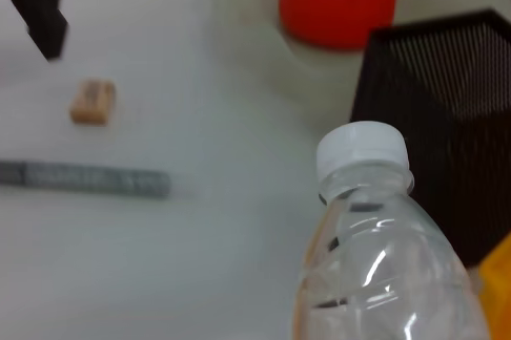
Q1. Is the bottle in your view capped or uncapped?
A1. Capped, with the lid on

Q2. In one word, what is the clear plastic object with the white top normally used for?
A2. Drinking

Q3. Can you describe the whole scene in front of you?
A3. I'm looking down at a pale surface with a clear plastic bottle in the foreground and a dark mesh container behind it on the right. A grey pen-like object and a small tan block lie on the left, and part of something red shows at the top. There is also a bit of yellow at the right edge, and much of the background is blurry.

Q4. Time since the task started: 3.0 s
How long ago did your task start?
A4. The task started 3.0 seconds ago.

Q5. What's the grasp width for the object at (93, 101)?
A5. 2.5cm

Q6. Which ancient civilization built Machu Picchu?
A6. Machu Picchu was built by the Inca civilization.

